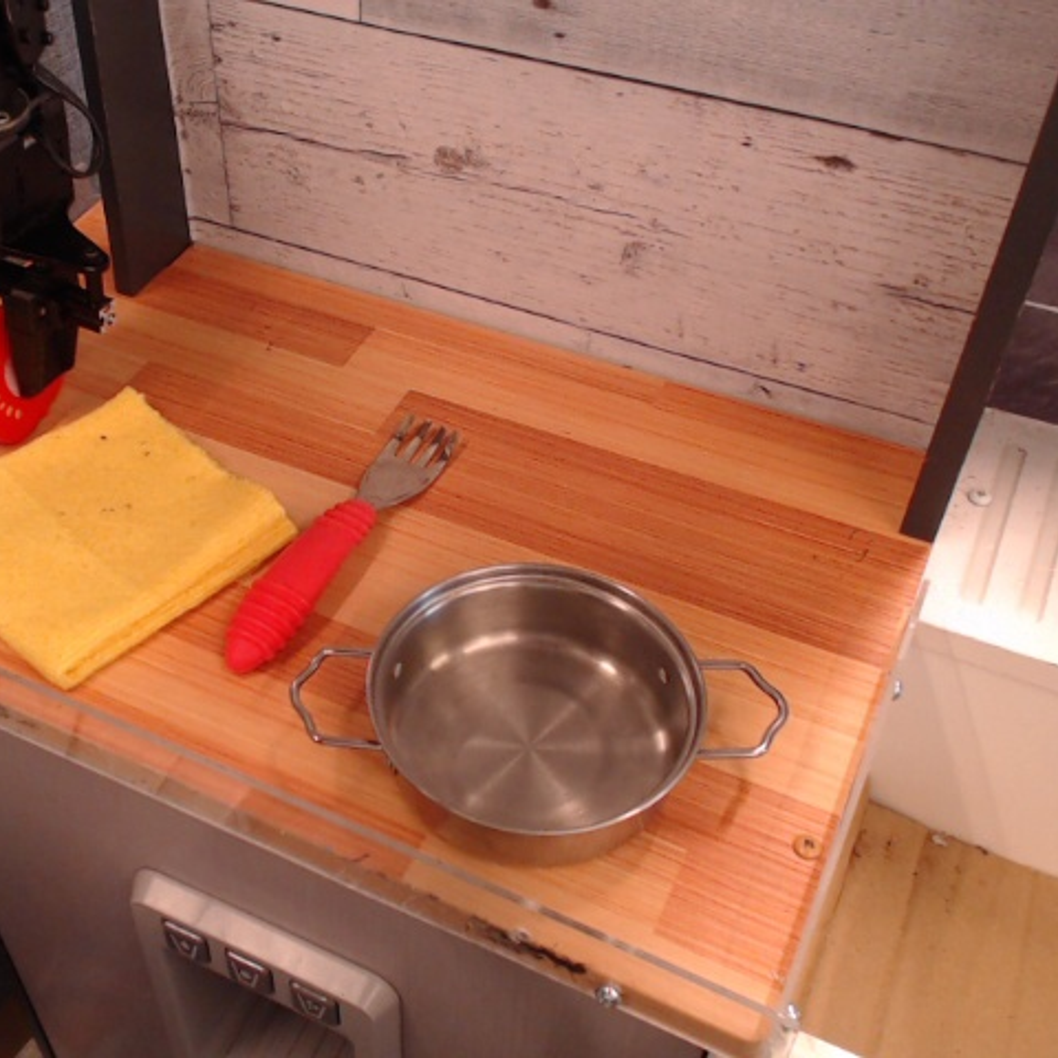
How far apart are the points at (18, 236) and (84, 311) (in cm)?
3.5
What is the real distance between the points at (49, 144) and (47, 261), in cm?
4.5
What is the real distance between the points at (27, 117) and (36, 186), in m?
0.030
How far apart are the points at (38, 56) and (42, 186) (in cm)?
4.7
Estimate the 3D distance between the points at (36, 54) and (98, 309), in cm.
8.9
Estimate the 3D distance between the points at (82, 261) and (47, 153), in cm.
4.5
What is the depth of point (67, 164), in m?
0.501
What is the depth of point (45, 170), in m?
0.490
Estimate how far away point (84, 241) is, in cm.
48.7
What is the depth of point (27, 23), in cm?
44.8
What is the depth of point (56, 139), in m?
0.489
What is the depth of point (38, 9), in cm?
46.1
